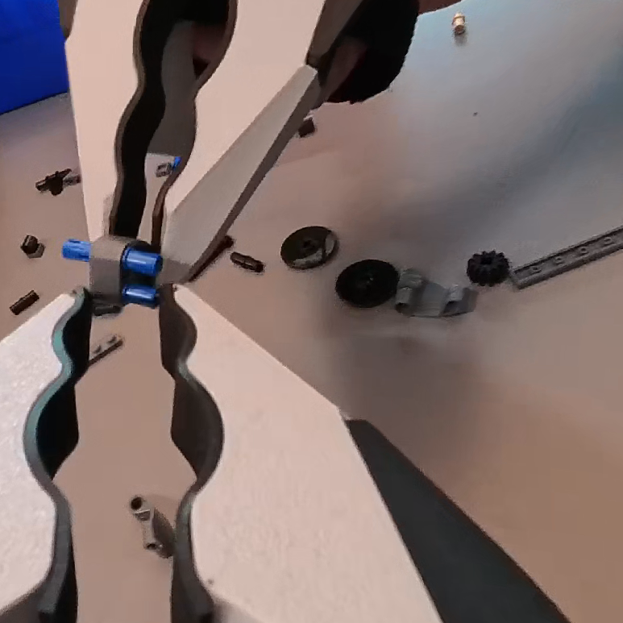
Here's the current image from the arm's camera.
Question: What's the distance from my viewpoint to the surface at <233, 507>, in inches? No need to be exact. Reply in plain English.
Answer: The distance between the lens and the surface at <233, 507> is 3 inches.

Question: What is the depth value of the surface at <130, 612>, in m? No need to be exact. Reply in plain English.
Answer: Relative to the camera, the surface at <130, 612> sits at a depth of 0.21 meters.

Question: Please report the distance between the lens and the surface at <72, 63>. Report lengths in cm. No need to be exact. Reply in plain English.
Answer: The surface at <72, 63> has a depth from the camera of 16 centimeters.

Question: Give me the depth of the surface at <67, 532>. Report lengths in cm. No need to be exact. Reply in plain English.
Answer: From where the picture was taken, the surface at <67, 532> is about 7 centimeters away.

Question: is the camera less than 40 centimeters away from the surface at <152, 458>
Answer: Yes

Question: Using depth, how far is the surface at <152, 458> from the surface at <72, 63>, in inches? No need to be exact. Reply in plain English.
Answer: Between the surface at <152, 458> and the surface at <72, 63>, the distance is 6 inches.

